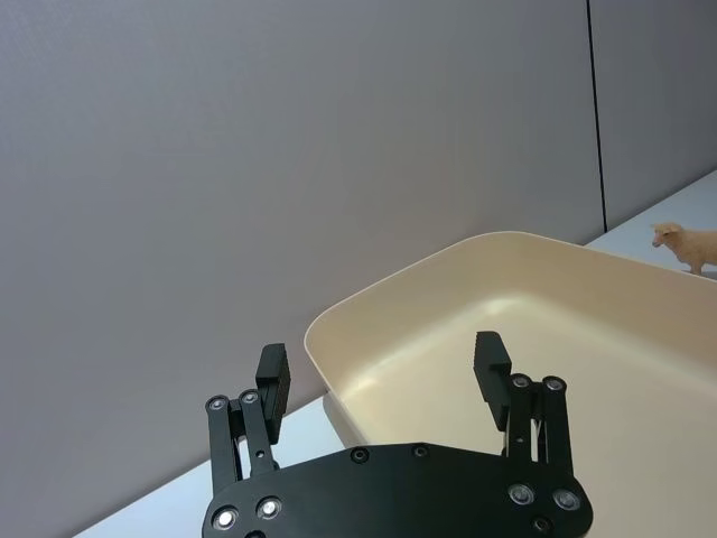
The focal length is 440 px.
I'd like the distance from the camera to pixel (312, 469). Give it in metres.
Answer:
It's 0.120m away.
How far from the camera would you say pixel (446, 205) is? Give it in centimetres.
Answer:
Pixel (446, 205) sits about 43.0cm away.
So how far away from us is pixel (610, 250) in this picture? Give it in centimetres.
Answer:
Pixel (610, 250) sits about 50.2cm away.
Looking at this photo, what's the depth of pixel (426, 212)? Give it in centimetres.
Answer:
Somewhere near 42.0cm.
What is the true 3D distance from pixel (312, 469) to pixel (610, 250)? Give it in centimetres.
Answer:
I get 49.3cm.
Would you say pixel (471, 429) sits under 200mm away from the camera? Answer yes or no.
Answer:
no
